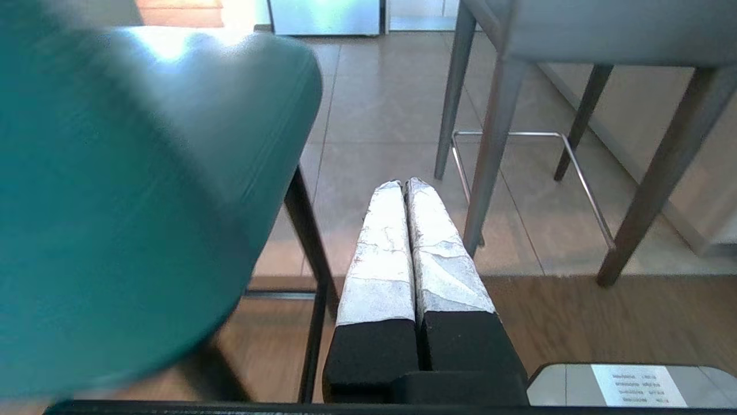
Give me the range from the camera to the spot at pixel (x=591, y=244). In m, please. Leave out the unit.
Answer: 0.994
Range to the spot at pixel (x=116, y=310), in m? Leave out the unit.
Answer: 0.169
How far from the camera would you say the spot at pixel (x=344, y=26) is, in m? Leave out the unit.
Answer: 2.127
